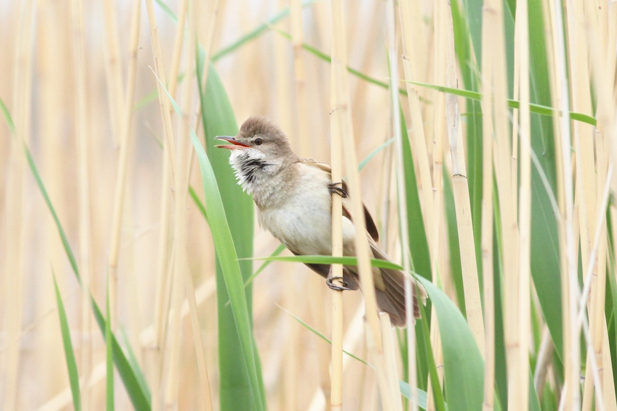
The brown and white bird located at 308,210 — depth? 58 centimeters
Need depth of point 276,167 from the camera. 60 centimeters
Depth estimate for point 375,131, please. 78 centimeters
How far away from the viewer does point 99,237 sit? 77 centimeters
From where this photo was taken, how far away is point 215,120? 50 centimeters
Determine the distance from point 215,120 to the brown and white bird located at 308,210. 11 centimeters
